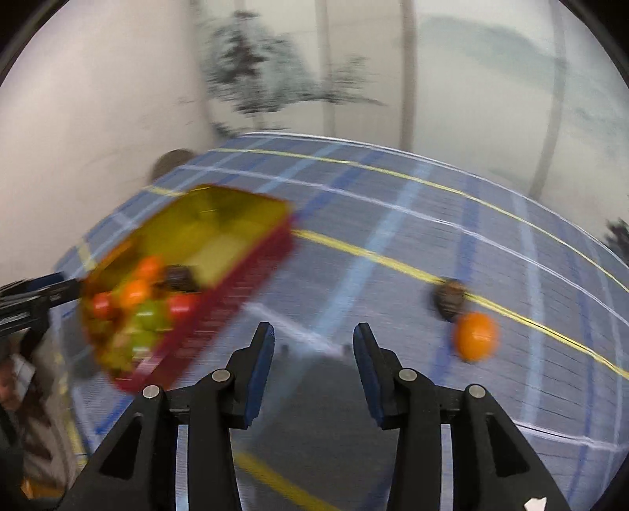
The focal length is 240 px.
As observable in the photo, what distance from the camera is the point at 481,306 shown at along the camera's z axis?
0.190 m

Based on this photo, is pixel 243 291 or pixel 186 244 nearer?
pixel 243 291

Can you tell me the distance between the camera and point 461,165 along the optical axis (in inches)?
25.67

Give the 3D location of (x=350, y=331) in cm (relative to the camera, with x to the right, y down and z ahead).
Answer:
(3.2, 5.2, 19.1)

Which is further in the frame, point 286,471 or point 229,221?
point 229,221

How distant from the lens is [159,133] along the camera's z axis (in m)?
1.230

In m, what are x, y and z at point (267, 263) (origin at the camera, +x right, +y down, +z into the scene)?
(-0.041, -0.004, 0.220)

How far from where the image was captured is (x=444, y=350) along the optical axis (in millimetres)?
167

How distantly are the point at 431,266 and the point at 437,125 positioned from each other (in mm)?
666

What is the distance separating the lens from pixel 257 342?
96mm

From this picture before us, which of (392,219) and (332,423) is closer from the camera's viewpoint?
(332,423)

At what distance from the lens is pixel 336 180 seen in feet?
1.222

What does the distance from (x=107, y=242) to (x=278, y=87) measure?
1173mm

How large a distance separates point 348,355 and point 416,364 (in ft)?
0.178

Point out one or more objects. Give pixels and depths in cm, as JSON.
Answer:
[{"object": "red outer wall", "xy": [235, 283], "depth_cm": 18.9}, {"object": "dark wrinkled fruit", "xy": [450, 298], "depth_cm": 17.6}]

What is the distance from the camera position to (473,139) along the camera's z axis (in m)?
0.566

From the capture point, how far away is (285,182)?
379mm

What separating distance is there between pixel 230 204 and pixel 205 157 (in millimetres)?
364
